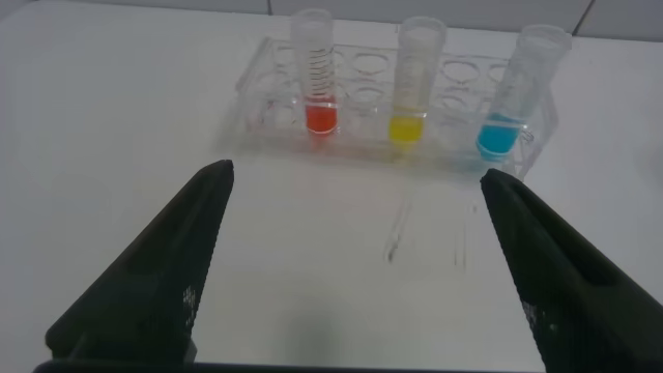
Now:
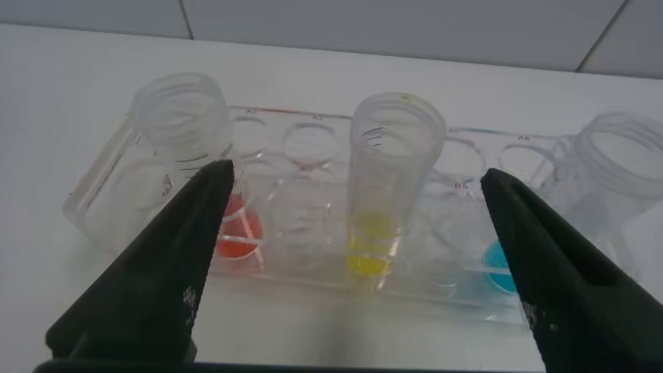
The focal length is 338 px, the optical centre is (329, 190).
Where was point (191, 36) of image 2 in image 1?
[270, 13]
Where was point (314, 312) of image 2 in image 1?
[365, 177]
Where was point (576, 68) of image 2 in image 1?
[572, 32]
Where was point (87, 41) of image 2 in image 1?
[189, 18]
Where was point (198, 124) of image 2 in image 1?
[318, 33]
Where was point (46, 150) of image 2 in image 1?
[175, 88]
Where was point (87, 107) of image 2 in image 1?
[197, 61]
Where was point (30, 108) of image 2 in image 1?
[158, 62]
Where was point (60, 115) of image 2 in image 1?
[180, 67]
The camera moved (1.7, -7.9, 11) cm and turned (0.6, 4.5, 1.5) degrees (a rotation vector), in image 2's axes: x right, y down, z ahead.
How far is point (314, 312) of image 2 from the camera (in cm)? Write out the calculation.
In image 1: (365, 177)
Lens distortion: small
With the camera's turn undone = (365, 177) rotated by (-0.6, -4.5, -1.5) degrees = (338, 180)
Shift in y = 180 − 312 = -132 px
Pixels from centre = 180 − 190 = -10 px
Depth = (focal length × move down − pixels from centre × move ahead) / shift = (338 × (-7.9) − (-10) × 11) / (-132) = (-2670.2 − (-110)) / (-132) = -2560.2 / (-132) = 19.4 cm
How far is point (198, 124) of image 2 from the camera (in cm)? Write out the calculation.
In image 1: (318, 33)
Lens distortion: small
With the camera's turn undone = (318, 33) rotated by (-0.6, -4.5, -1.5) degrees = (287, 37)
Shift in x = 287 − 198 = 89 px
Pixels from centre = 287 − 329 = -42 px
Depth = (focal length × move right − pixels from centre × move ahead) / shift = (338 × 1.7 − (-42) × 11) / 89 = (574.6 − (-462)) / 89 = 1036.6 / 89 = 11.6 cm
